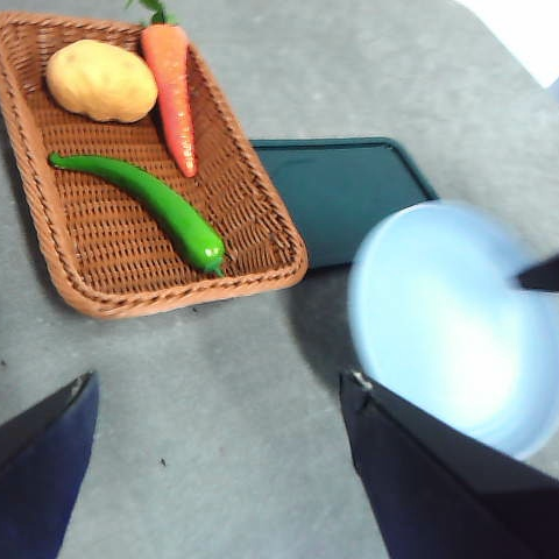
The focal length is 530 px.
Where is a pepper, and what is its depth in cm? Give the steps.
Pixel: (146, 196)
Edge pixels: (82, 155), (224, 257)
Size in pixels = sqrt((224 - 82)^2 + (257 - 155)^2) = 175 px
Real size ≈ 14.0 cm
Distance = focal length * real size / size in pixels = 530 * 14.0 / 175 = 42.4 cm
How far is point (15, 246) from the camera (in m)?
0.387
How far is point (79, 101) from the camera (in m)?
0.439
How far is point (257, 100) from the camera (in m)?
0.597
